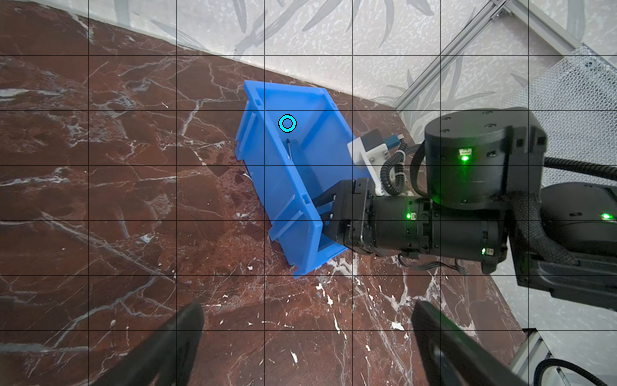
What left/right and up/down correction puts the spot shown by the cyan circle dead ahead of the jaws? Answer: Left 3.1 centimeters / up 1.7 centimeters.
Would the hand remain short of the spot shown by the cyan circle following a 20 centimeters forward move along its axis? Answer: Yep.
